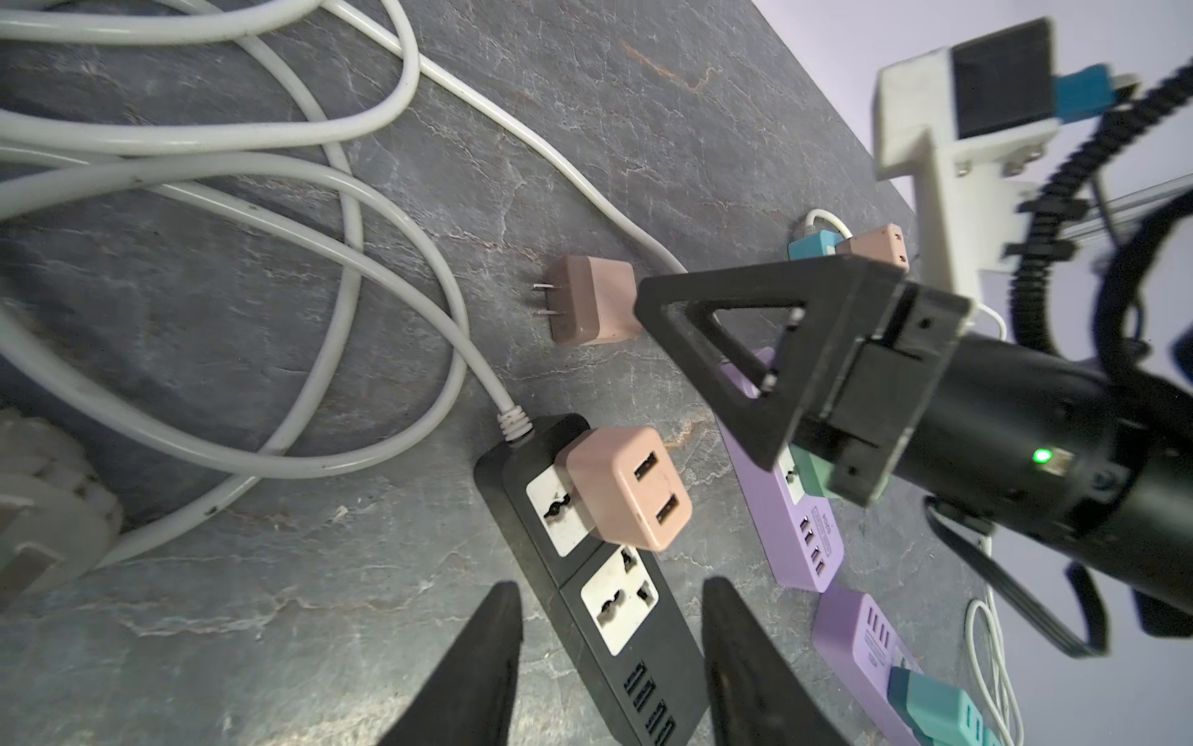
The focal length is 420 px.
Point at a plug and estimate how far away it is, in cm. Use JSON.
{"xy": [619, 464], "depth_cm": 14.9}
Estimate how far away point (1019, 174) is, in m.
0.149
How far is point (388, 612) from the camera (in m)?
0.165
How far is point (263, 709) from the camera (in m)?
0.141
